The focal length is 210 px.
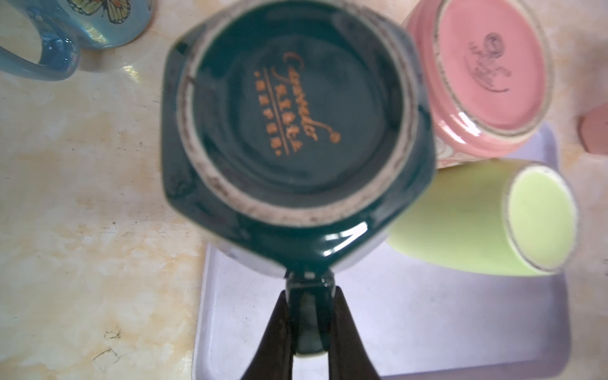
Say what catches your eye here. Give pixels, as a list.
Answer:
- dark teal glazed ceramic mug (296,115)

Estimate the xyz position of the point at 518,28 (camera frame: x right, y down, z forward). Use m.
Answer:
(0.102, -0.069, 0.102)

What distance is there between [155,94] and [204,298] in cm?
15.4

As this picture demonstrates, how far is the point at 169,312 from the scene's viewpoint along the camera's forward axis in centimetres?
15.9

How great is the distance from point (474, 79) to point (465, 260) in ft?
0.343

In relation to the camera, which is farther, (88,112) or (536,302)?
(536,302)

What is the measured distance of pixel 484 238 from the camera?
0.393 feet

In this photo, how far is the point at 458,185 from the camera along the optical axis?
0.133 meters

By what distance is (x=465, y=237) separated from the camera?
129 millimetres

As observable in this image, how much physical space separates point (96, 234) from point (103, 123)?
0.077 metres

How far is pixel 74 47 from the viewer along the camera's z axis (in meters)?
0.139

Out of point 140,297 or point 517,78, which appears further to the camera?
point 140,297

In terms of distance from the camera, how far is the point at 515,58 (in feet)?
0.329

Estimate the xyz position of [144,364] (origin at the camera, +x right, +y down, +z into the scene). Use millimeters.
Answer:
(-117, 123, 153)

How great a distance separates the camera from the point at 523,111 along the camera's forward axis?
99 millimetres

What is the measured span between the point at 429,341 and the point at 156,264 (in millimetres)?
250

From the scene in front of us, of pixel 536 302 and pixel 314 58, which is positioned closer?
pixel 314 58

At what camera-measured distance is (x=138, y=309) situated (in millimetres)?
155
